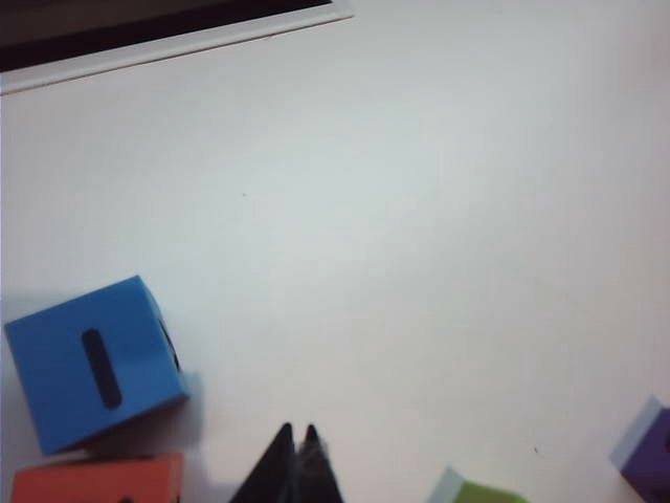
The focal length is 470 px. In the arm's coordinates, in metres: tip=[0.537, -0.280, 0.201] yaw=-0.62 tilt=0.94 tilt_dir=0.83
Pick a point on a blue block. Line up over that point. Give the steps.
Blue block: pixel (95, 362)
Going straight down, the gripper lands at: (269, 455)
Offset right in the picture ≈ -0.070 m
Offset up in the picture ≈ 0.030 m
Picture right, in the arm's axes = (cos(yaw), sin(yaw)) = (cos(-0.62), sin(-0.62)) = (0.814, -0.581)
Picture up, in the arm's axes = (-sin(yaw), cos(yaw)) = (0.581, 0.814)
Move = offset right × picture right + offset up × picture up = -0.070 × (0.814, -0.581) + 0.030 × (0.581, 0.814) = (-0.040, 0.065) m
Target = tip + move = (0.537, -0.280) + (-0.040, 0.065) = (0.497, -0.215) m
Length of the move = √((-0.040)² + 0.065²) = 0.076 m
Lined up to begin with (within 0.02 m)? 0.076 ≥ 0.02, so no
